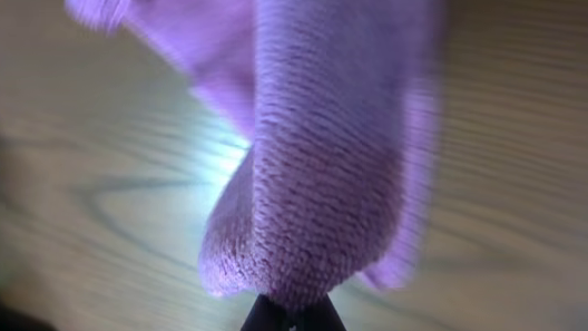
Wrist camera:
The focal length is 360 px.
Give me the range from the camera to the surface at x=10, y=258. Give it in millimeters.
308 millimeters
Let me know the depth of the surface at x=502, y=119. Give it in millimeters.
181 millimeters
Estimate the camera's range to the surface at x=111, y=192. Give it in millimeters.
254 millimeters
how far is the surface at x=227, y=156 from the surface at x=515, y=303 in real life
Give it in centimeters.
19.4 centimeters
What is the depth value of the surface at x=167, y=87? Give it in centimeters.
21.5 centimeters
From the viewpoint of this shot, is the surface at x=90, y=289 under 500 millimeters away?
yes
